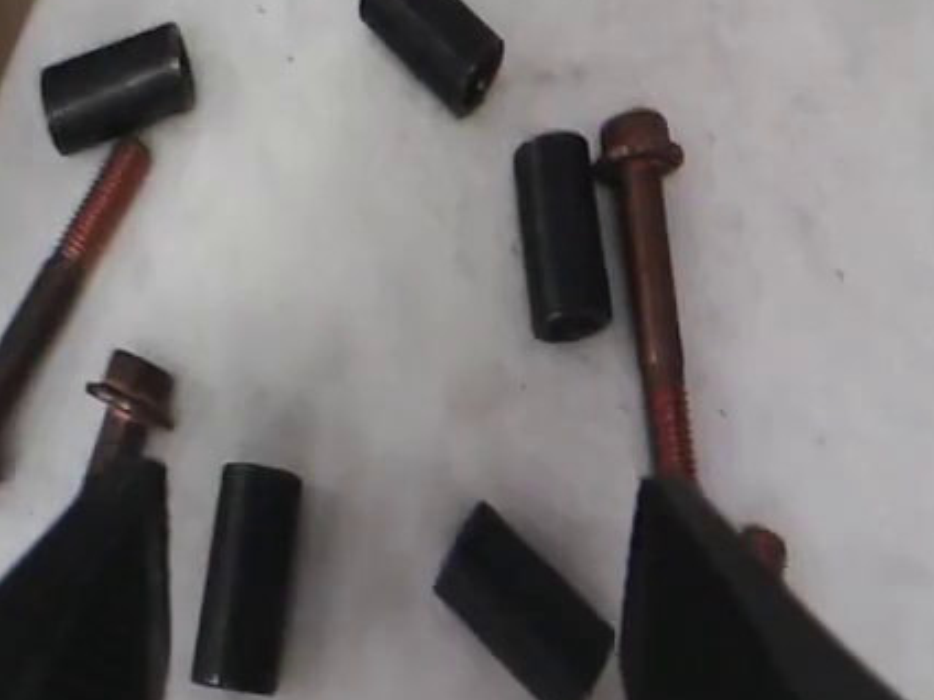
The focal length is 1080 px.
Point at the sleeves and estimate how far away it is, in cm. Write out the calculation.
Location: (562, 236)
Endpoints: (549, 134), (573, 339)
Size in pixels = √((573 - 549)² + (339 - 134)²) = 206 px
Real size ≈ 4.0 cm
Depth = focal length × real size / size in pixels = 1080 × 4.0 / 206 = 21.0 cm
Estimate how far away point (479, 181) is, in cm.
21.9
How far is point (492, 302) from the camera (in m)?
0.211
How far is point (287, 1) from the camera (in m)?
0.237
